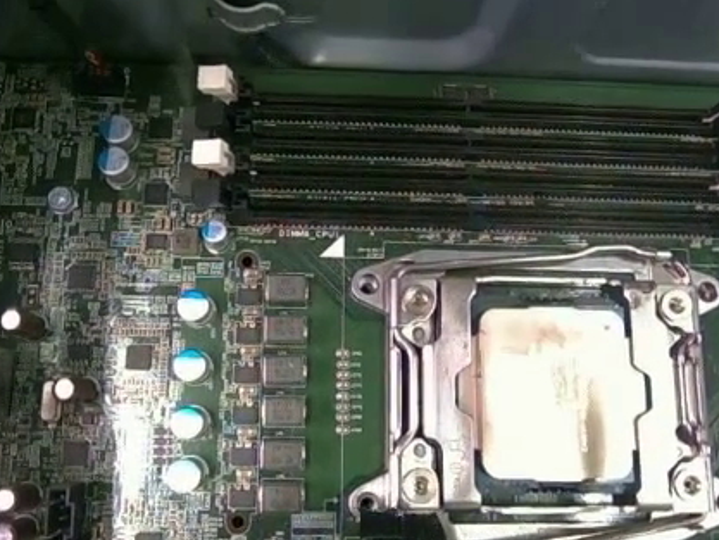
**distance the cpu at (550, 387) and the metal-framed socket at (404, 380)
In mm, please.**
37 mm

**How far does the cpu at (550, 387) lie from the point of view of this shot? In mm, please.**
174 mm

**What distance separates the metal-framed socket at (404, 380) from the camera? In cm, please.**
17.5 cm

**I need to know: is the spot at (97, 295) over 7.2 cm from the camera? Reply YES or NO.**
YES

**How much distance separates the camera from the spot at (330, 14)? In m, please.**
0.181 m

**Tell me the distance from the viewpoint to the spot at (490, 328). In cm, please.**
17.6 cm

